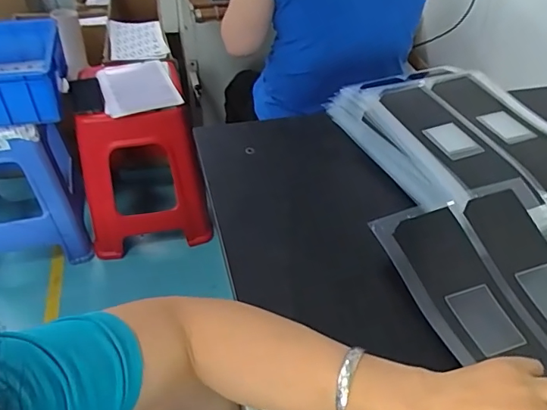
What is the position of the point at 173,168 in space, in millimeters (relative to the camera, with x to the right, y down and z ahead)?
(-271, -100, 1341)

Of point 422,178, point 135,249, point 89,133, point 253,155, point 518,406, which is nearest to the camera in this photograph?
point 518,406

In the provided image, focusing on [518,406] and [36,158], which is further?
[36,158]

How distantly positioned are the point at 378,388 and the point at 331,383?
0.037m

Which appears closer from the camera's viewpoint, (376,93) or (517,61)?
(376,93)

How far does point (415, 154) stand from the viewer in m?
0.631

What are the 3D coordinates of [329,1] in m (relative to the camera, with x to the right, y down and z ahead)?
(0.105, -0.381, 0.922)

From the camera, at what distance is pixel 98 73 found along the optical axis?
4.194ft

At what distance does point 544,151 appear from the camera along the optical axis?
0.634 m

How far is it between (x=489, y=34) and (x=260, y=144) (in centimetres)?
124.8

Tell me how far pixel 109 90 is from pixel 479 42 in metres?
1.170

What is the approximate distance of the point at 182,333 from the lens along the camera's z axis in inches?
15.86

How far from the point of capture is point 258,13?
0.954 meters

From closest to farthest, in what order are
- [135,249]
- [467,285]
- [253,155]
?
[467,285]
[253,155]
[135,249]

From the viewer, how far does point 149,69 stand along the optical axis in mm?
1374

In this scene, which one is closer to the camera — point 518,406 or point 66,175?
point 518,406

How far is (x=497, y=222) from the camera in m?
0.567

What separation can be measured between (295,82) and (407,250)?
1.728 feet

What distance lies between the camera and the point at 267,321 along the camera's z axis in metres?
0.420

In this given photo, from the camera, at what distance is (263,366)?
402 mm

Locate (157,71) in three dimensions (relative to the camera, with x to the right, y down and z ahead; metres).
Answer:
(-0.321, -0.369, 1.364)

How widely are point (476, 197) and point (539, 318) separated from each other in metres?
0.148

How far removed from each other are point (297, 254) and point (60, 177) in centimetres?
95.9
